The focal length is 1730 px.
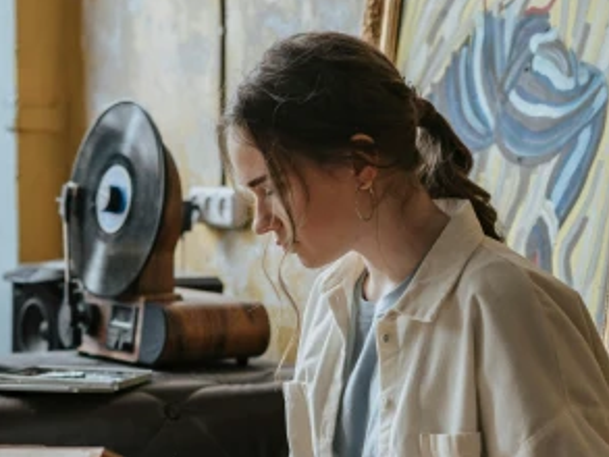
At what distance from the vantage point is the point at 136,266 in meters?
2.99

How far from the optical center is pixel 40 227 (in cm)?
408

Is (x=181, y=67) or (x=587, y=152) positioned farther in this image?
(x=181, y=67)

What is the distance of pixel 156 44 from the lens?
150 inches

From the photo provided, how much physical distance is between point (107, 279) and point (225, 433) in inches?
18.8

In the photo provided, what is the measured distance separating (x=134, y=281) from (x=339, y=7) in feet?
2.25

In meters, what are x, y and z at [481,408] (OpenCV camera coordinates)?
(0.20, 0.20, 1.96)

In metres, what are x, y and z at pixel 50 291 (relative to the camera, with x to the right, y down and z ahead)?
(-0.51, 0.13, 3.48)

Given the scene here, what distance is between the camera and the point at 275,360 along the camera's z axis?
3238mm

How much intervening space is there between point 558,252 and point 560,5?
377mm

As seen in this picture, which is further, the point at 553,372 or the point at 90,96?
the point at 90,96

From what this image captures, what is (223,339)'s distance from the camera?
3029mm

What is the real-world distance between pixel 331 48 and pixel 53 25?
215 cm

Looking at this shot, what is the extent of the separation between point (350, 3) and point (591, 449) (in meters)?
1.54

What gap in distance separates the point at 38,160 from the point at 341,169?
2.15 meters

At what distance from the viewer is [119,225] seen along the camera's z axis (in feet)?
10.1

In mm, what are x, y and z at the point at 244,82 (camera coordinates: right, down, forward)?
(-73, -178, 2110)

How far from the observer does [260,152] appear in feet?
6.82

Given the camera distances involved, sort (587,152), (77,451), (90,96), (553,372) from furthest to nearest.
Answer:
(90,96) → (587,152) → (553,372) → (77,451)

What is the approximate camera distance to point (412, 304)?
2.03m

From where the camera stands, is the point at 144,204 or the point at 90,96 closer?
the point at 144,204

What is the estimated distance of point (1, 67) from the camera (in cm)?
410

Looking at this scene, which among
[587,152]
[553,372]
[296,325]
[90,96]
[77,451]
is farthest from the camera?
[90,96]
